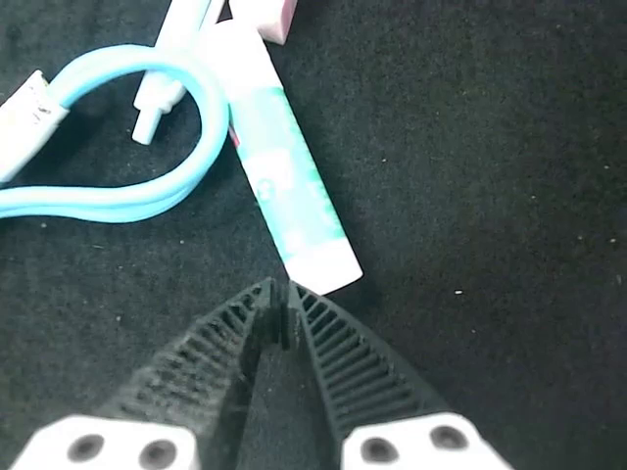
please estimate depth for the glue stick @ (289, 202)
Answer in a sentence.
The glue stick @ (289, 202) appears at a camera distance of 14.2 cm.
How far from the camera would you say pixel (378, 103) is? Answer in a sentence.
The depth of pixel (378, 103) is 15.8 cm.
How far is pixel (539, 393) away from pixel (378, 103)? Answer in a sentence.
The straight-line distance between pixel (539, 393) and pixel (378, 103) is 11.3 cm.
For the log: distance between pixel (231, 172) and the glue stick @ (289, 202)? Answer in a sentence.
The straight-line distance between pixel (231, 172) and the glue stick @ (289, 202) is 2.9 cm.
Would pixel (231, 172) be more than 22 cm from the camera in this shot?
No.
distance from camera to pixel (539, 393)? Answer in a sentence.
The distance between the lens and pixel (539, 393) is 14.7 cm.
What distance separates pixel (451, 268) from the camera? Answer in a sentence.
The camera's distance to pixel (451, 268) comes out to 15.4 cm.
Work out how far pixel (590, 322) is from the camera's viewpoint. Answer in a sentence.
The image puts pixel (590, 322) at a depth of 14.8 cm.
